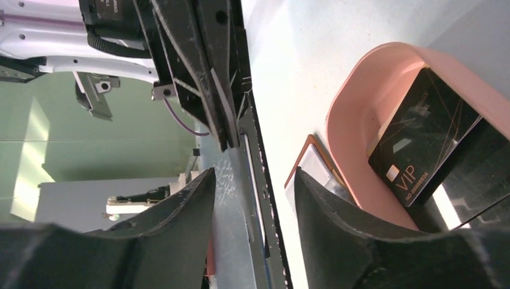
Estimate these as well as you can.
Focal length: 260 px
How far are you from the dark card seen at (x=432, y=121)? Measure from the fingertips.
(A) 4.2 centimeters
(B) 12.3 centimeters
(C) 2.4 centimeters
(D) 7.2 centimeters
B
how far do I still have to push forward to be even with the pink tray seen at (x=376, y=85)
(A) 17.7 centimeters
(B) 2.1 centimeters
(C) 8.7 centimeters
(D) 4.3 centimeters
C
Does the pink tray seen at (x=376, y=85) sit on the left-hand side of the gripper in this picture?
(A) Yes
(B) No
B
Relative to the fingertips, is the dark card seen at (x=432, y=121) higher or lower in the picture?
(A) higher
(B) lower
A
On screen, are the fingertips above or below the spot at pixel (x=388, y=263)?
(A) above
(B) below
A
